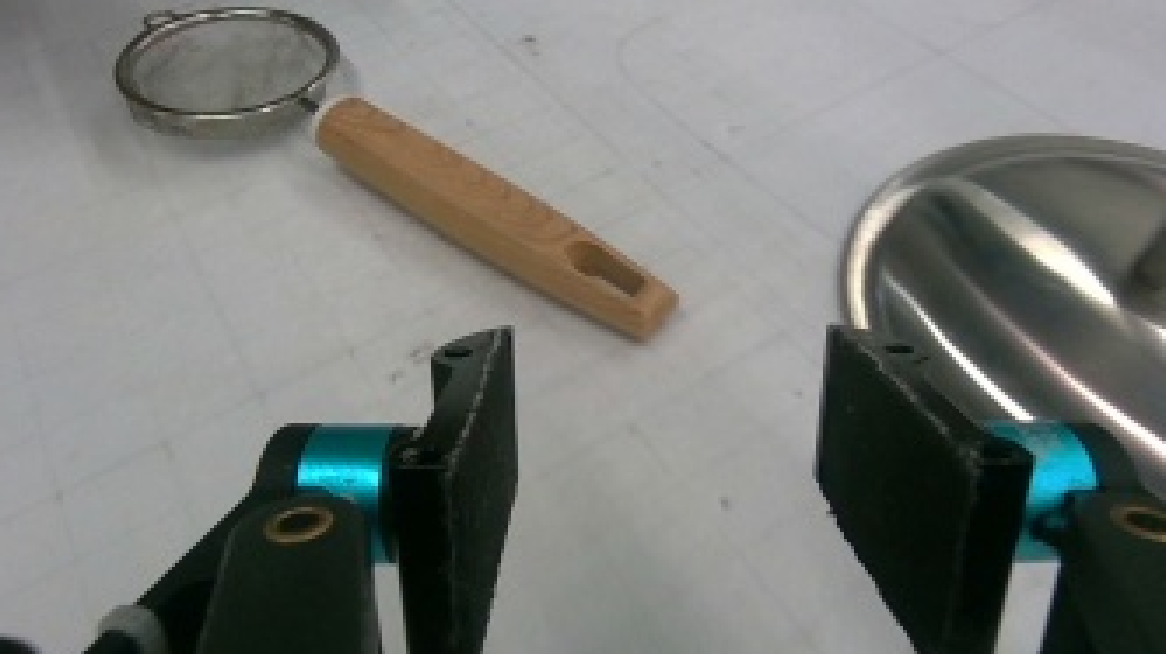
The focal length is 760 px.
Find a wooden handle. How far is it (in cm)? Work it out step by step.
Position in the image: (474, 208)
Edge pixels: (475, 249), (513, 186)
Size in pixels = √((513 − 475)² + (249 − 186)²) = 74 px
Physical size ≈ 2.0 cm
Distance from the camera = focal length × physical size ÷ size in pixels = 760 × 2.0 ÷ 74 = 20.5 cm
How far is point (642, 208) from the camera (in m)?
0.226
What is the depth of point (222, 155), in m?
0.246
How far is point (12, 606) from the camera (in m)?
0.159
